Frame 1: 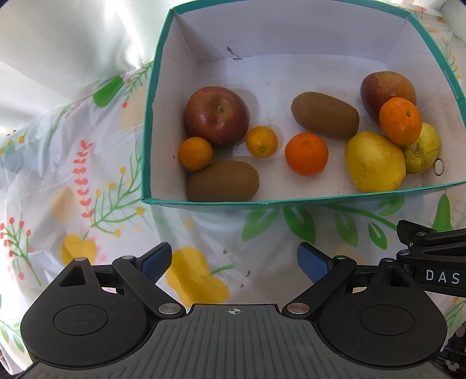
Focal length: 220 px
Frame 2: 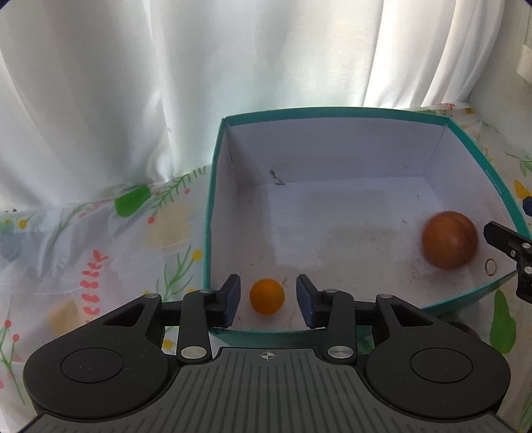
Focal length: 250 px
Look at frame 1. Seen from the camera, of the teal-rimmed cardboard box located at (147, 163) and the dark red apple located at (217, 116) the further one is the dark red apple.
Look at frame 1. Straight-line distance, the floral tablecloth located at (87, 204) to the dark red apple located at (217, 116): 0.225 m.
